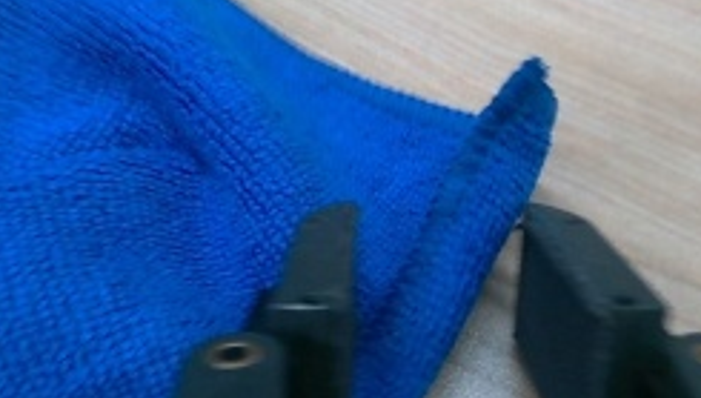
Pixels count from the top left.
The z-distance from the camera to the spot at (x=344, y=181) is 10 centimetres.
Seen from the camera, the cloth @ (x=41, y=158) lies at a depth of 9 centimetres.
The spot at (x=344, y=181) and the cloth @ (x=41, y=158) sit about 4 centimetres from each other.
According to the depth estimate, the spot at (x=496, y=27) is 15 centimetres from the camera.
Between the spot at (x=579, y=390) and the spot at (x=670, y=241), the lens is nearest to the spot at (x=579, y=390).
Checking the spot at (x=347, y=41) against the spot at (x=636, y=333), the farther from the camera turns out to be the spot at (x=347, y=41).
